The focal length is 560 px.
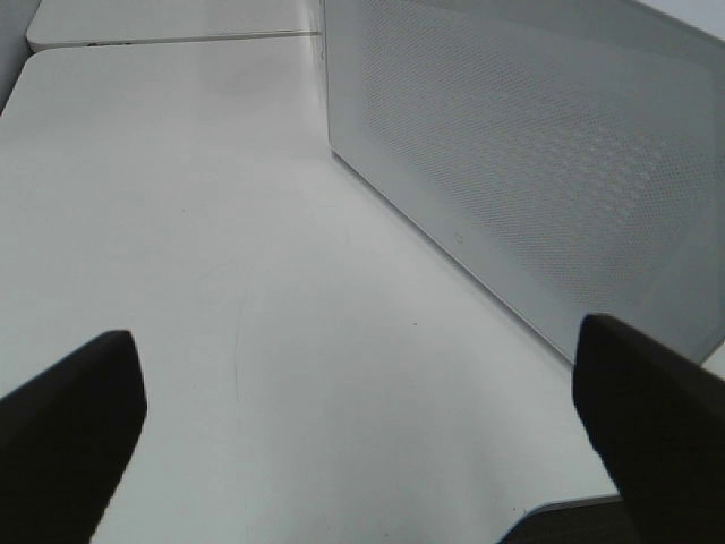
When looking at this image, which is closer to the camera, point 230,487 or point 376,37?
point 230,487

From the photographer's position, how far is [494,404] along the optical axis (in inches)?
15.30

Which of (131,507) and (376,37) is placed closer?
(131,507)

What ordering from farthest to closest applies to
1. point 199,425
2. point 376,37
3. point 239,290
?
point 239,290, point 376,37, point 199,425

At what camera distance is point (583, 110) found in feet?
0.970

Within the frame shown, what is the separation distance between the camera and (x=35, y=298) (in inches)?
17.69

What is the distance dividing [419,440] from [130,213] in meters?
0.325

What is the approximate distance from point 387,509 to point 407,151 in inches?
10.17

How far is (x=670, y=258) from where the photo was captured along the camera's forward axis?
0.963 ft

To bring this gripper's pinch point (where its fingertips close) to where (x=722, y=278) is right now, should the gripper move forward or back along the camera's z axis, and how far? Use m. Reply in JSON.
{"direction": "forward", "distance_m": 0.153}

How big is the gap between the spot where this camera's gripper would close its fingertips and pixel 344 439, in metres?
0.270

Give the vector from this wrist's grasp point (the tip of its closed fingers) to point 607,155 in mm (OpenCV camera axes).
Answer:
(130, -80, 176)

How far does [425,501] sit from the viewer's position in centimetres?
34.7

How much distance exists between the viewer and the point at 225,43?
70.5 centimetres

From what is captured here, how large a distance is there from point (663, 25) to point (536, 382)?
0.246 meters

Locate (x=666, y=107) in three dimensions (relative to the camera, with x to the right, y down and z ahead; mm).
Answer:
(141, -64, 259)

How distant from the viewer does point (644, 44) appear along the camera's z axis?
255 mm

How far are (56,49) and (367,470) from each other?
0.640m

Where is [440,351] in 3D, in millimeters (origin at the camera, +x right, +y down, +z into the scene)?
(59, 78, 415)

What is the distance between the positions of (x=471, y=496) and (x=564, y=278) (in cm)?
15.0

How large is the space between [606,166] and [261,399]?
0.874ft

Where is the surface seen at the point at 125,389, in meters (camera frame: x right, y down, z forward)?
(-0.047, 0.028, 0.112)

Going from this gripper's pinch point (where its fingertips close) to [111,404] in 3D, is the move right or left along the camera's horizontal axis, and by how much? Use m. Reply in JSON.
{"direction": "left", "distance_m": 0.047}

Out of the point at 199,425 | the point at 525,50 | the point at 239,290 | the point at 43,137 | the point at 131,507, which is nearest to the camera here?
the point at 525,50

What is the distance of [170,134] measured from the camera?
0.586 meters

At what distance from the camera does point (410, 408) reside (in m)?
0.386

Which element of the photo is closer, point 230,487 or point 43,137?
point 230,487
